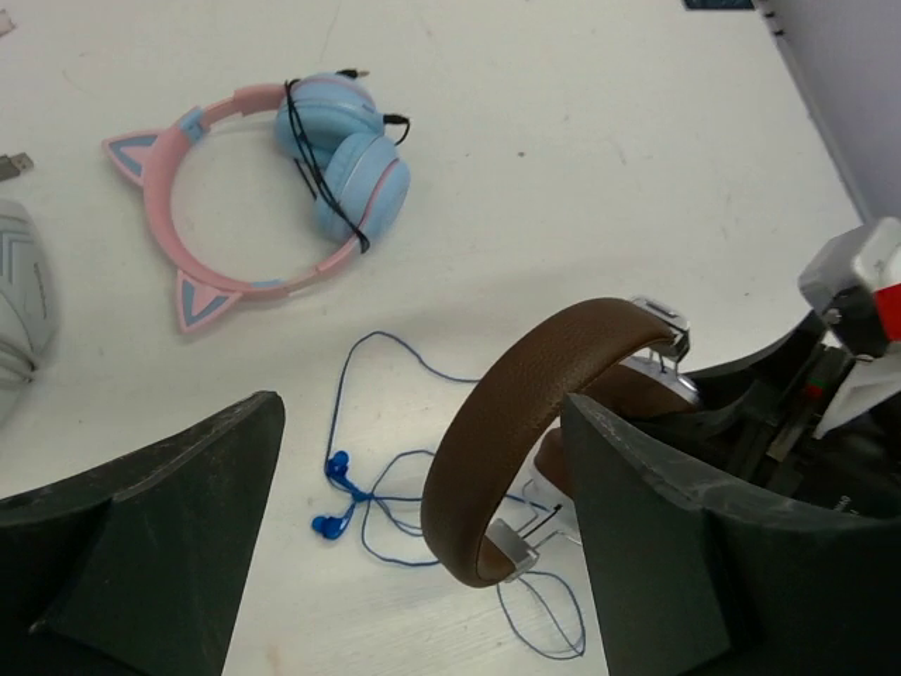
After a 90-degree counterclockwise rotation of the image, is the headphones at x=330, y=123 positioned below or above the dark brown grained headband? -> Below
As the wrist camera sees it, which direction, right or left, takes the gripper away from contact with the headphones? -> Right
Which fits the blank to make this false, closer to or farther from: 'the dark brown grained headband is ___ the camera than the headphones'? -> Farther from
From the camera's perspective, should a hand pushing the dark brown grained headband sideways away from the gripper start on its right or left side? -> Left
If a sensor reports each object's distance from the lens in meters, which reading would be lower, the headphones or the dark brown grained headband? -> The dark brown grained headband
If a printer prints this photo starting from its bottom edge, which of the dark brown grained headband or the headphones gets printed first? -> The dark brown grained headband
